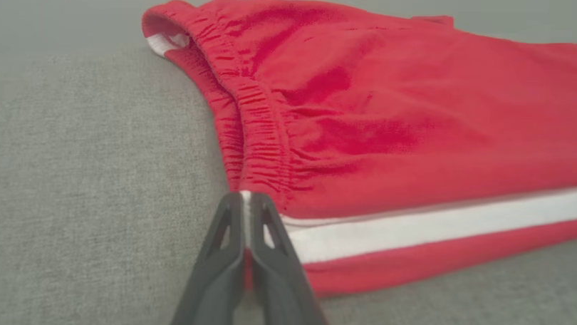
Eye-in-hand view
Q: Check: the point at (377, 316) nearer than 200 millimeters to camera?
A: Yes.
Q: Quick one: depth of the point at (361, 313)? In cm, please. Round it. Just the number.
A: 12
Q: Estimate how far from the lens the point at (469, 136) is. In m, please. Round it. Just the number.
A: 0.16
